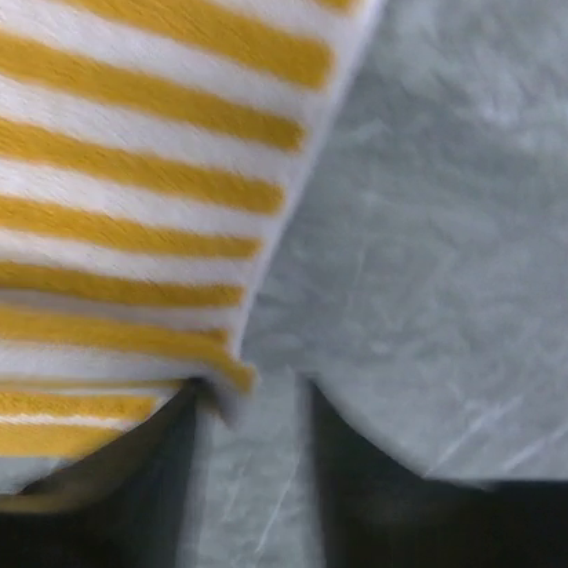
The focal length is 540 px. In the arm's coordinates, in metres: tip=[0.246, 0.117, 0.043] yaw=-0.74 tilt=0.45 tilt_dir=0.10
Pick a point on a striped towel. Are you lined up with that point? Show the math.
Striped towel: at (62, 177)
Spot straight below the gripper: (227, 333)
Offset right in the picture ≈ -0.039 m
Offset up in the picture ≈ 0.056 m
Picture right, in the arm's axes = (cos(yaw), sin(yaw)) = (cos(-0.74), sin(-0.74)) = (0.738, -0.674)
Picture up, in the arm's axes = (-sin(yaw), cos(yaw)) = (0.674, 0.738)
Move = offset right * picture right + offset up * picture up = -0.039 * (0.738, -0.674) + 0.056 * (0.674, 0.738) = (0.009, 0.068) m
New position = tip + move = (0.246, 0.117) + (0.009, 0.068) = (0.255, 0.185) m
Length of the move = sqrt(0.009^2 + 0.068^2) = 0.069 m
Lined up (within 0.02 m)? 0.069 >= 0.02, so no
